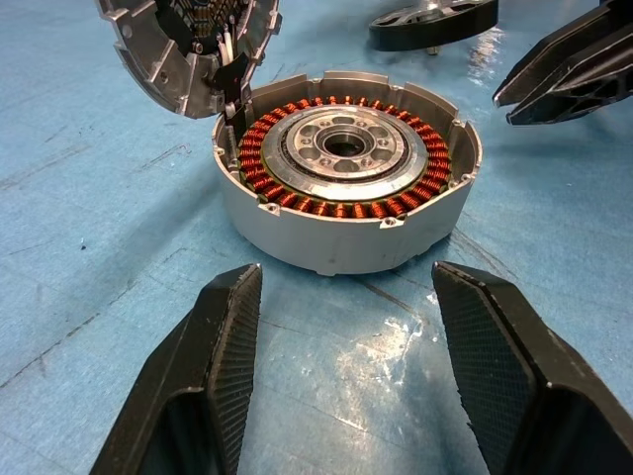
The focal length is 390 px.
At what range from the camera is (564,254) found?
5.06 inches

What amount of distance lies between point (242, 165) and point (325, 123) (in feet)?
0.116

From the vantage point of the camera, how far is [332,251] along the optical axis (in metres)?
0.105

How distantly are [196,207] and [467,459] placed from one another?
11.3 centimetres

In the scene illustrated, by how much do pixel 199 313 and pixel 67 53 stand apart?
9.66 inches

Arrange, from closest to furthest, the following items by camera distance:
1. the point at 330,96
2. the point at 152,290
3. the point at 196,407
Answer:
the point at 196,407 → the point at 152,290 → the point at 330,96

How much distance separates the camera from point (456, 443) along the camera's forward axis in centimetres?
8.6

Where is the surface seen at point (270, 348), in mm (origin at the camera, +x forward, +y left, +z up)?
(104, 12, -28)

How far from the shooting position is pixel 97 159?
0.162 meters

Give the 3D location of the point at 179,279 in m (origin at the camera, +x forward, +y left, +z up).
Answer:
(0.120, 0.042, -0.012)

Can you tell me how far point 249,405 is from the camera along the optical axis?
3.64 inches

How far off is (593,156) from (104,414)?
0.675ft

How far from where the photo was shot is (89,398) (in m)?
0.093

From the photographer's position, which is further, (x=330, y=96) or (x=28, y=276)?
(x=330, y=96)

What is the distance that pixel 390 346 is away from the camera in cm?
10.5

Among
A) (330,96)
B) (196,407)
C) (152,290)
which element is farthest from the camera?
(330,96)

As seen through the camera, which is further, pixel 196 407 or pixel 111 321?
pixel 111 321

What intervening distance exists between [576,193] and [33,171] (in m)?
0.216

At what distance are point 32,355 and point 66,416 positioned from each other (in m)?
0.022

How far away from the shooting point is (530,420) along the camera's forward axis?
0.202 ft

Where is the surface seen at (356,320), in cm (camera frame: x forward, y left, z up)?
(11.2, -1.1, -2.2)

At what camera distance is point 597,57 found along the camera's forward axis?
13.9cm
